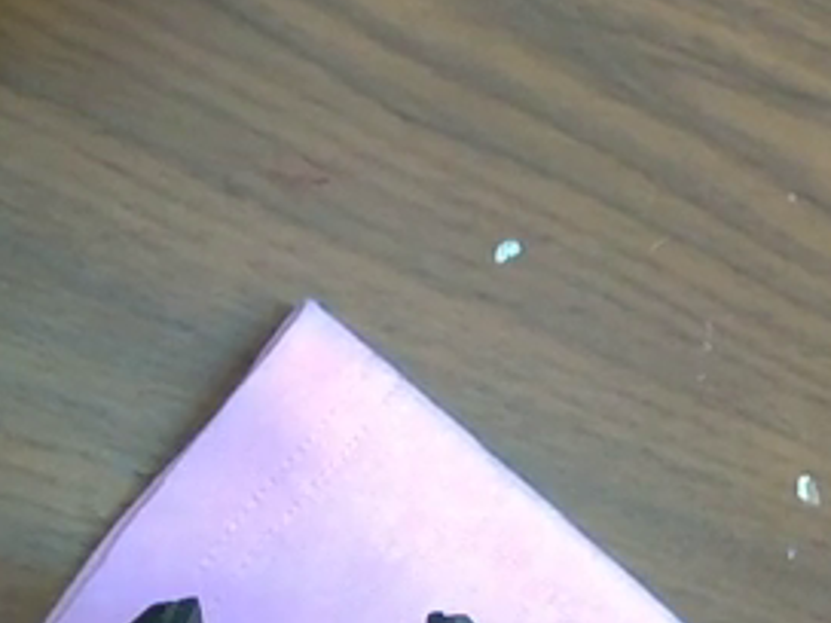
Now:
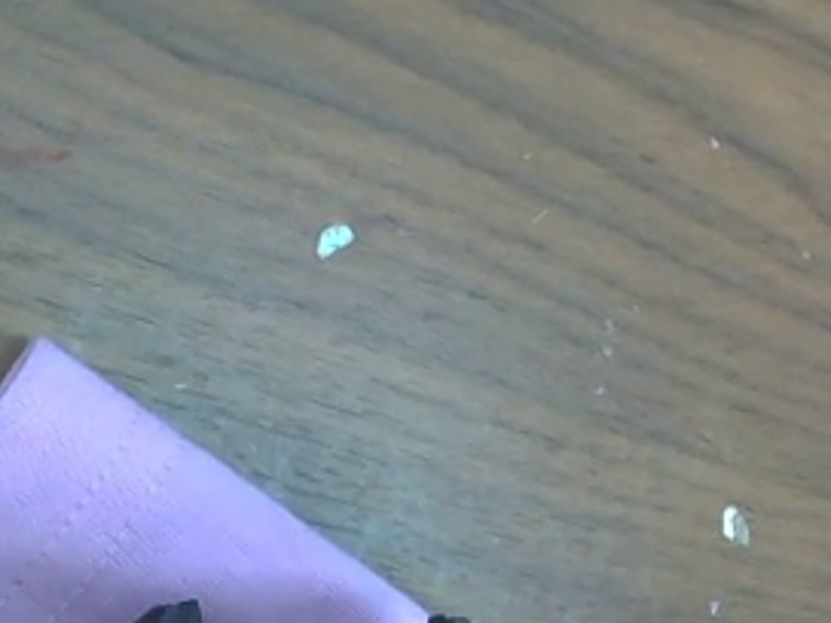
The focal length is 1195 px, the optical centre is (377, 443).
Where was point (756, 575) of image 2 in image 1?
[825, 531]
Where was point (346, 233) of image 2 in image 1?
[516, 247]
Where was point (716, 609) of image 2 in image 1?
[792, 554]
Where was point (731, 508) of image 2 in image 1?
[805, 476]
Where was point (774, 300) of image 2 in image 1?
out of view
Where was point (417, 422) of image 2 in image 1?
[563, 388]
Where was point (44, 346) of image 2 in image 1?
[310, 305]
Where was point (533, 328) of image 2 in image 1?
[651, 325]
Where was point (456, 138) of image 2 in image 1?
[597, 184]
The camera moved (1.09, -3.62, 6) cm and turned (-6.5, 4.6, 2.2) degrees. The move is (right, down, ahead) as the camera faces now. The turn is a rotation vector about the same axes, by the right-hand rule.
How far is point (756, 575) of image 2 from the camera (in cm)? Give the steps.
In image 1: (825, 531)
Lens distortion: small
With the camera's turn undone = (825, 531) rotated by (6.5, -4.6, -2.2) degrees = (718, 380)
Shift in y = 380 - 575 = -195 px
Pixels from centre = 380 - 443 = -63 px
Depth = (focal length * move down - pixels from centre * move ahead) / shift = (1195 * (-3.62) - (-63) * 6) / (-195) = (-4325.9 - (-378)) / (-195) = -3947.9 / (-195) = 20.2 cm
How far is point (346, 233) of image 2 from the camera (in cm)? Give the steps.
In image 1: (516, 247)
Lens distortion: small
With the camera's turn undone = (516, 247) rotated by (6.5, -4.6, -2.2) degrees = (411, 103)
Shift in y = 103 - 233 = -130 px
Pixels from centre = 103 - 443 = -340 px
Depth = (focal length * move down - pixels from centre * move ahead) / shift = (1195 * (-3.62) - (-340) * 6) / (-130) = (-4325.9 - (-2040)) / (-130) = -2285.9 / (-130) = 17.6 cm
